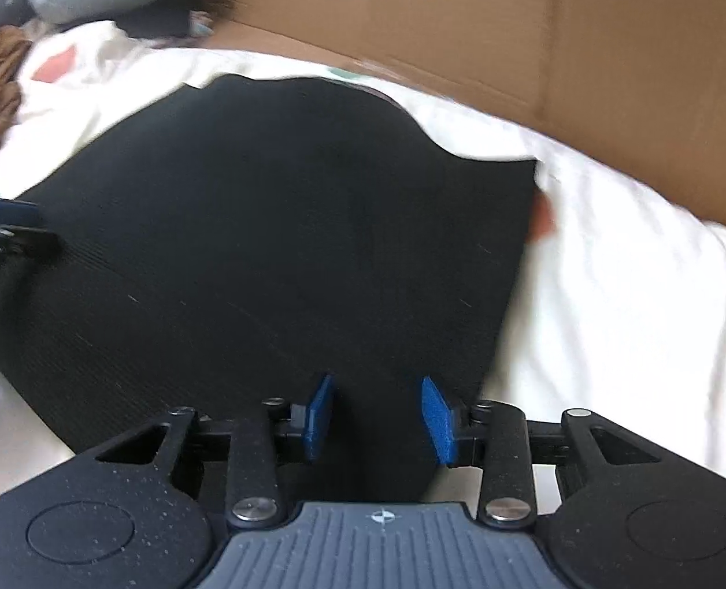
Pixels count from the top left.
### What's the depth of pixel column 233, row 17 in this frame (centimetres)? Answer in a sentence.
The camera is separated from pixel column 233, row 17 by 56.1 centimetres.

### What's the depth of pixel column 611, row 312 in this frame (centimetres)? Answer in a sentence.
The camera is separated from pixel column 611, row 312 by 19.6 centimetres.

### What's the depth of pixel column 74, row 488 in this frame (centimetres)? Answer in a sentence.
The camera is separated from pixel column 74, row 488 by 5.4 centimetres.

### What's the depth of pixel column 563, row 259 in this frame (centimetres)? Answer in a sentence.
The camera is separated from pixel column 563, row 259 by 21.9 centimetres.

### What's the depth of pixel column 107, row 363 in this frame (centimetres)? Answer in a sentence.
The camera is separated from pixel column 107, row 363 by 17.8 centimetres.

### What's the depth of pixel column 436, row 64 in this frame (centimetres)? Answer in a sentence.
The camera is separated from pixel column 436, row 64 by 36.2 centimetres.

